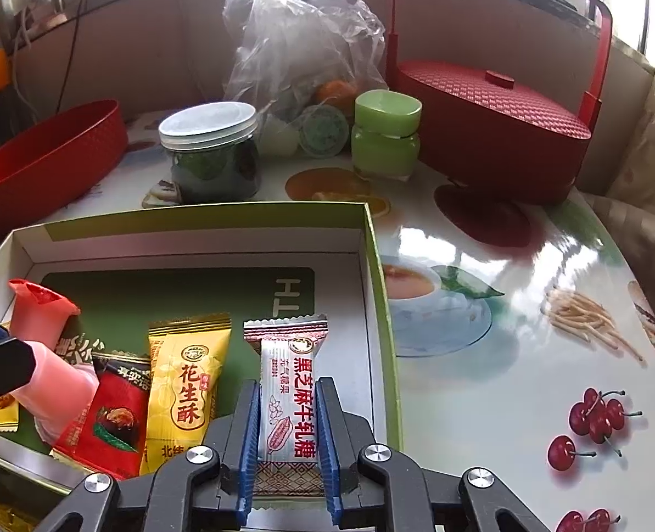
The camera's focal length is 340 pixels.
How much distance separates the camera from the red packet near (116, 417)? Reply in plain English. It's roughly 10.0 cm from the lens.
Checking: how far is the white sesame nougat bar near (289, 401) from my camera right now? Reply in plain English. It's 10.5 cm away.
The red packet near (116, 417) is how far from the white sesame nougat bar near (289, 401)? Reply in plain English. Straight line: 6.8 cm.
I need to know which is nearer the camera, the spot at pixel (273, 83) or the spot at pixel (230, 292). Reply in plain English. It looks like the spot at pixel (230, 292) is nearer.
